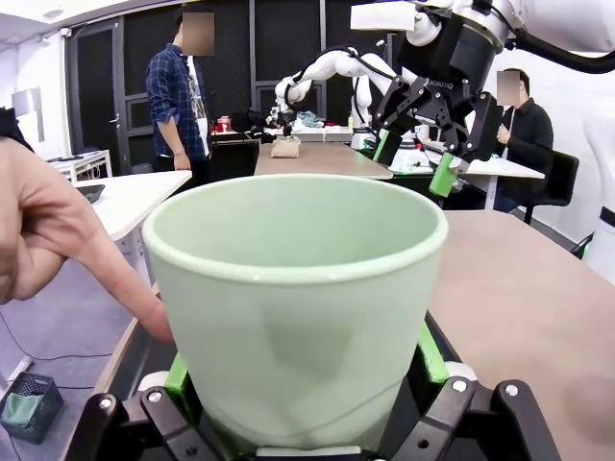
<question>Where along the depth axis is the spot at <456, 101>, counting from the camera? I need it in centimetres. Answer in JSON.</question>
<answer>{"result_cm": 28.9}</answer>
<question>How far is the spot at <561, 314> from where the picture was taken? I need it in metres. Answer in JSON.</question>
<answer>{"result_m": 0.300}</answer>
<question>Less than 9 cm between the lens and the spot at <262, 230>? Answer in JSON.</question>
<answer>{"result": false}</answer>
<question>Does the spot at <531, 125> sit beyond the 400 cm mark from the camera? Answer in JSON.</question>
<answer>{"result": false}</answer>
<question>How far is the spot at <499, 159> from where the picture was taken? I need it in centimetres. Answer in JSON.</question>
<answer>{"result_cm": 190.1}</answer>
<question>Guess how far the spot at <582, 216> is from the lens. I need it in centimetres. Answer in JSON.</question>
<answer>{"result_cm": 221.8}</answer>
